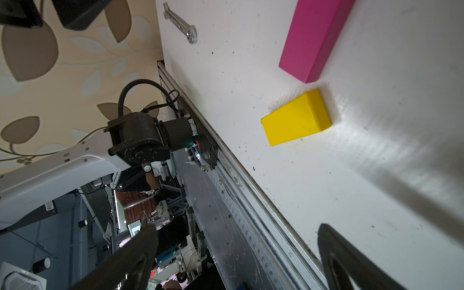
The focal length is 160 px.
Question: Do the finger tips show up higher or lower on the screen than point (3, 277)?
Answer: higher

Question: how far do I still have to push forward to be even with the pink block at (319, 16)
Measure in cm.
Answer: 5.1

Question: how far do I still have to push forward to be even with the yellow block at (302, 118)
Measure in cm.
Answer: 5.2

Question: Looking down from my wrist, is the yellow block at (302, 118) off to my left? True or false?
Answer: false

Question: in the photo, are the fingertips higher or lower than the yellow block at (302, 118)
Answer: lower

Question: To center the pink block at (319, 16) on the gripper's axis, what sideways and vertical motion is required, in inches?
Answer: right by 1.8, up by 4.2

